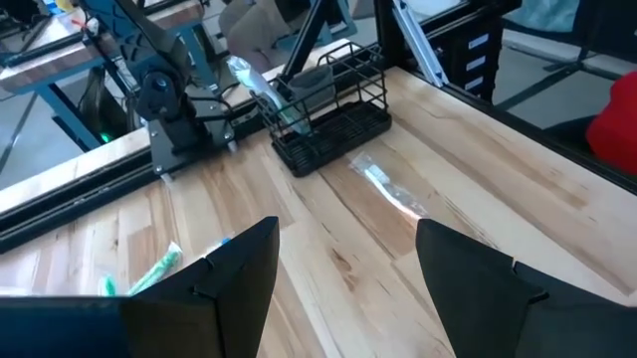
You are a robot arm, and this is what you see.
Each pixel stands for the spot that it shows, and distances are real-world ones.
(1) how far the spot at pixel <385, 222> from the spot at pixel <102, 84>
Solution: ~80.2 in
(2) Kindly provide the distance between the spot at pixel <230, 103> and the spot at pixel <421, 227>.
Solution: ~21.0 in
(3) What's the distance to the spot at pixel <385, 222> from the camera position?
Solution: ~13.3 in
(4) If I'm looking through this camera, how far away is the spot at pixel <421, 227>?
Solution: ~4.1 in
